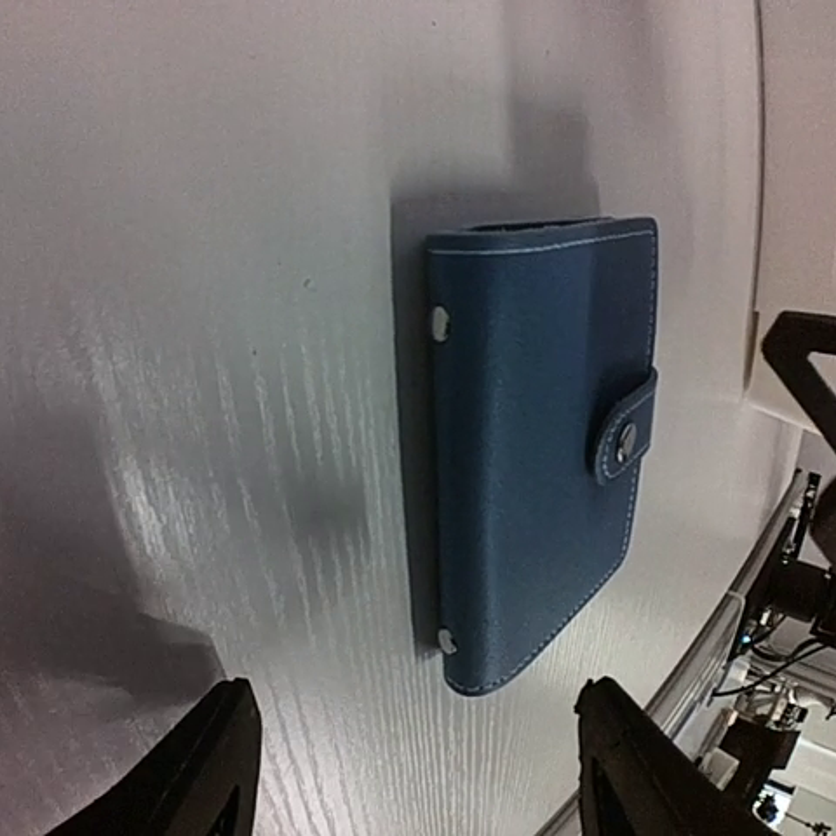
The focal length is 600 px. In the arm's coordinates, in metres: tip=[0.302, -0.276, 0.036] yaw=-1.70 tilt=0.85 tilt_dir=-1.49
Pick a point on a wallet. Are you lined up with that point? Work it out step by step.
Wallet: pixel (542, 305)
Spot straight below the gripper: (311, 645)
Offset right in the picture ≈ 0.042 m
Offset up in the picture ≈ 0.065 m
Picture right, in the arm's axes = (cos(yaw), sin(yaw)) = (cos(-1.70), sin(-1.70)) = (-0.129, -0.992)
Picture up, in the arm's axes = (-sin(yaw), cos(yaw)) = (0.992, -0.129)
Move = offset right · picture right + offset up · picture up = 0.042 · (-0.129, -0.992) + 0.065 · (0.992, -0.129) = (0.059, -0.050) m
New position = tip + move = (0.302, -0.276) + (0.059, -0.050) = (0.361, -0.326) m
Length of the move = √(0.059² + (-0.050)²) = 0.077 m
Lined up (within 0.02 m)? 0.077 ≥ 0.02, so no
